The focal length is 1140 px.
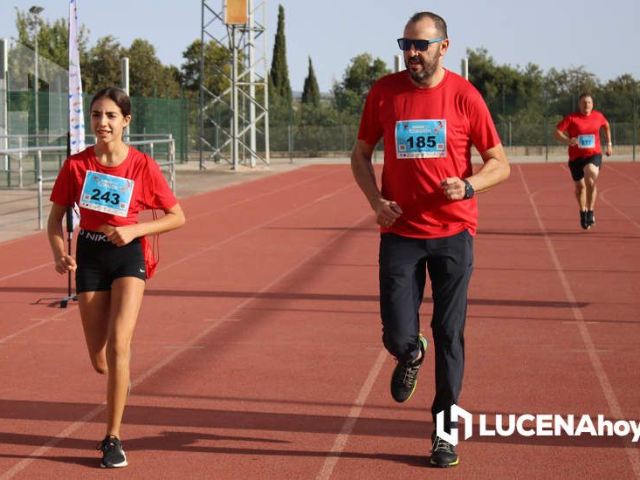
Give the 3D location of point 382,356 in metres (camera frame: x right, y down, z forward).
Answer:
(0.45, 0.84, 8.20)

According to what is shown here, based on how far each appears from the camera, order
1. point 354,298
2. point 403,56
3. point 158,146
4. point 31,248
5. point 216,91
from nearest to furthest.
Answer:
point 403,56, point 354,298, point 31,248, point 158,146, point 216,91

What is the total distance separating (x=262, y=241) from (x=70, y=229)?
6146 mm

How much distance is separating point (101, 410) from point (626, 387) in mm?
3260

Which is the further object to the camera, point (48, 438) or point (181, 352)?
point (181, 352)

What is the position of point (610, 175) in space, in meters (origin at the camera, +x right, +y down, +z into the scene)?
(8.67, -1.91, 34.12)

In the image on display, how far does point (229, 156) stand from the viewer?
4397 cm

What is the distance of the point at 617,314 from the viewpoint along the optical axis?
1000 cm

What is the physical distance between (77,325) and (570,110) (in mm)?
42153

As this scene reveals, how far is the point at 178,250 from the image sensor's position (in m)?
15.0

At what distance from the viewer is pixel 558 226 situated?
60.3ft

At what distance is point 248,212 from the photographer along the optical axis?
848 inches

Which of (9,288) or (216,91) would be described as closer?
(9,288)

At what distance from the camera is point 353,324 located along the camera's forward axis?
9.61 metres

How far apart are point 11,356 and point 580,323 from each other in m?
4.59

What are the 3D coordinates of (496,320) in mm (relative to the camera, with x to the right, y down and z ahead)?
(1506, 690, 9757)

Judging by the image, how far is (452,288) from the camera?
5.55 m

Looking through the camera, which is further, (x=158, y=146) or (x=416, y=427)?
(x=158, y=146)

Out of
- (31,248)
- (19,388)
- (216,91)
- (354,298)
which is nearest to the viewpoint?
(19,388)

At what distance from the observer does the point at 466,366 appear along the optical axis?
25.8ft

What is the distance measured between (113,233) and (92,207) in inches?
8.5

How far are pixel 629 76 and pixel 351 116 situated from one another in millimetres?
27039

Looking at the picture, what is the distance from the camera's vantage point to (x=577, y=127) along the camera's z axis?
1730cm
